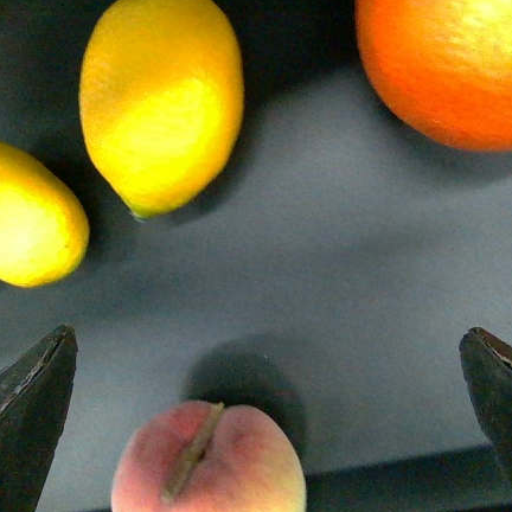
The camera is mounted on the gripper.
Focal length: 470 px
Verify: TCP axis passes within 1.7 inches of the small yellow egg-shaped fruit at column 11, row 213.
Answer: no
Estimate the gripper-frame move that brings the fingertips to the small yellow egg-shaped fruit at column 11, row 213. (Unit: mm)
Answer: 100 millimetres left / 22 millimetres down / 104 millimetres forward
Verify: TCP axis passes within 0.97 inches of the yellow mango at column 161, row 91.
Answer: no
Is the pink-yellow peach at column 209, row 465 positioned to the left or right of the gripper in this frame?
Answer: left
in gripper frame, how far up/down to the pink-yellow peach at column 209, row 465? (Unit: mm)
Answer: 96 millimetres down
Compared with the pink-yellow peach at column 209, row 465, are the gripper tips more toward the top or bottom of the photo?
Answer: top
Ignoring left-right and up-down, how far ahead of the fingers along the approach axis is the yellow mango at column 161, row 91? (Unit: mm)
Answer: approx. 91 millimetres
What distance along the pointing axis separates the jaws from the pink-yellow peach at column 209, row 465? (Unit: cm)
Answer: approx. 4 centimetres
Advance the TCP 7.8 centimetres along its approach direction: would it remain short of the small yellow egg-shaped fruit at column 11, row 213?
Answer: yes
